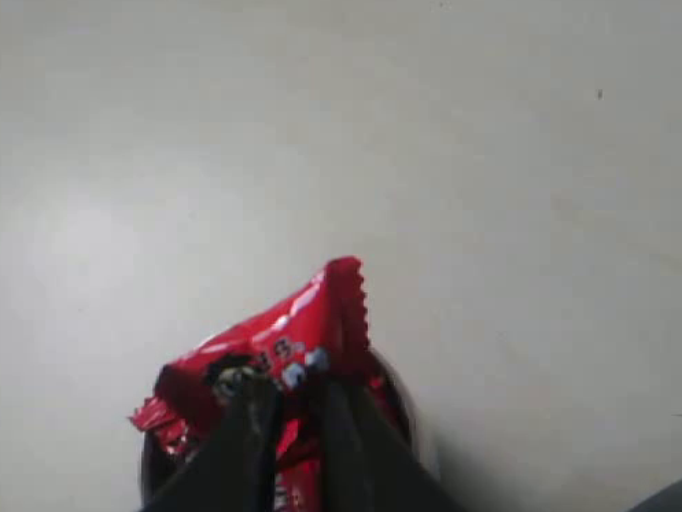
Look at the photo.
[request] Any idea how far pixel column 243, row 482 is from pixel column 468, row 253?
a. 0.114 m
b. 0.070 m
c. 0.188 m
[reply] c. 0.188 m
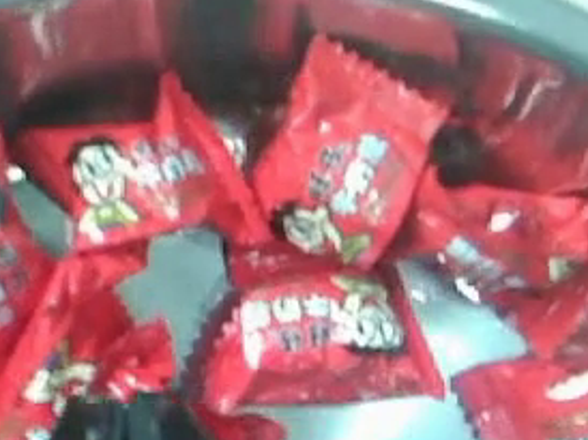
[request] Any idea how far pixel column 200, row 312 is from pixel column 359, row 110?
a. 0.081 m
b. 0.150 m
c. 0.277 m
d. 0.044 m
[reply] d. 0.044 m
